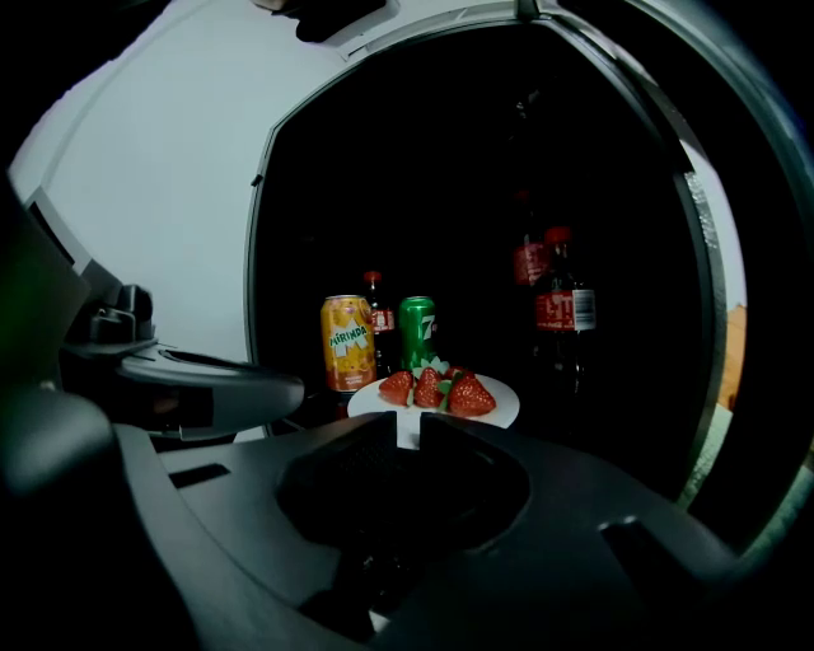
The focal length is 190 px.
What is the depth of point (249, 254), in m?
0.16
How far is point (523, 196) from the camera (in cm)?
18.8
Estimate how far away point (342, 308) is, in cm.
20.4
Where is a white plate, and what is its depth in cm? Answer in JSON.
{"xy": [497, 411], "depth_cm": 13.2}
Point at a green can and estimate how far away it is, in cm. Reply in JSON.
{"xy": [416, 335], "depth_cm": 27.4}
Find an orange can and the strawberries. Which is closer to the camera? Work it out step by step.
Orange can: pixel (346, 342), depth: about 20.3 cm
Strawberries: pixel (438, 392), depth: about 15.3 cm
Depths: 15.3 < 20.3
Answer: strawberries
